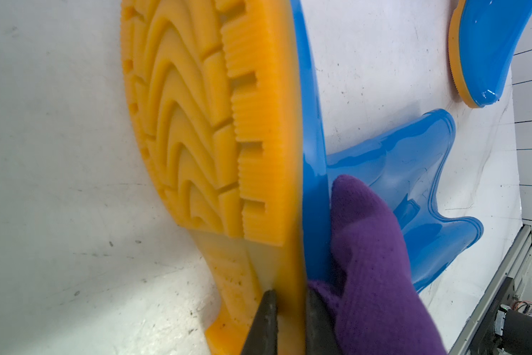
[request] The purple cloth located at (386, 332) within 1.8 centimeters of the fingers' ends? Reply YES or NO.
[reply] NO
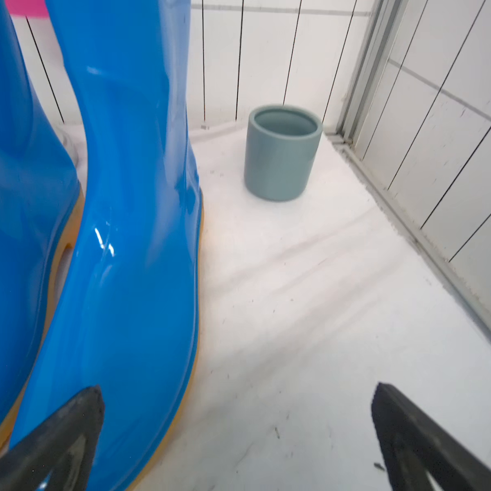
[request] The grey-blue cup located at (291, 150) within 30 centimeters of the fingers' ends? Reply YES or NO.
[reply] YES
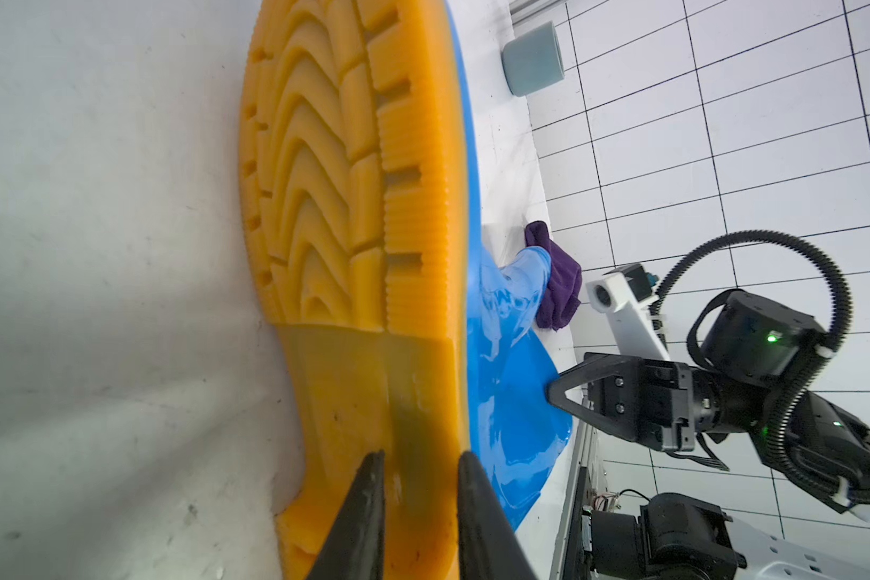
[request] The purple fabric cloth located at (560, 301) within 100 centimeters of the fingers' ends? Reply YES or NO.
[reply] YES
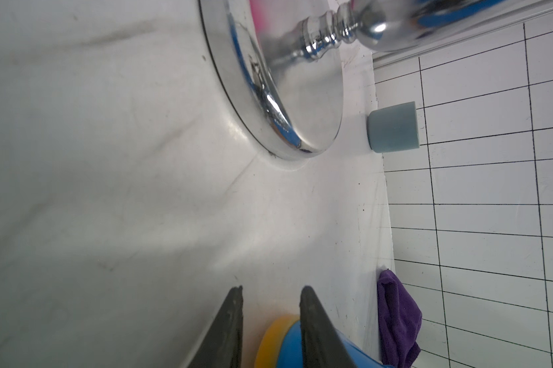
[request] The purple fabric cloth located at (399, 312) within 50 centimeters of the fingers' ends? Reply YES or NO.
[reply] YES
